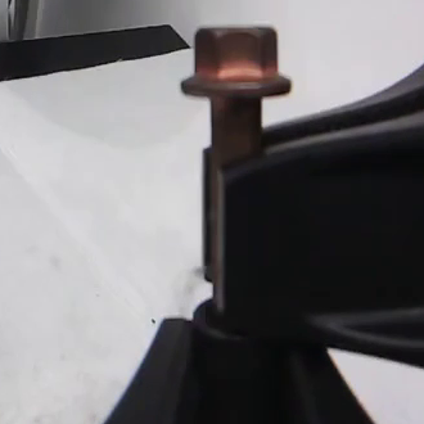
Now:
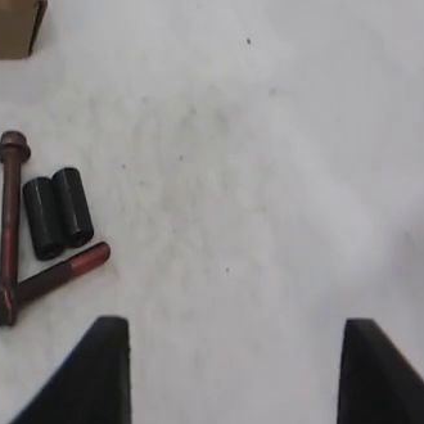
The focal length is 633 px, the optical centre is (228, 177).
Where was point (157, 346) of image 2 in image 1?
out of view
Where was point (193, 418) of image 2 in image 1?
out of view
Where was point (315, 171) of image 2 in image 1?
out of view
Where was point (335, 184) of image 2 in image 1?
out of view
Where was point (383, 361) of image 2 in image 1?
on the gripper
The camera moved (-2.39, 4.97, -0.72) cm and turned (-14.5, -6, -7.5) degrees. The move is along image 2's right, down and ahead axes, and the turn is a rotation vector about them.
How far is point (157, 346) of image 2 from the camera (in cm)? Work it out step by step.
In image 1: out of view, so can't triangulate
Estimated depth ≈ 31.3 cm
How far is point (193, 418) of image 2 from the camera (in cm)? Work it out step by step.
In image 1: out of view, so can't triangulate
Estimated depth ≈ 30.7 cm
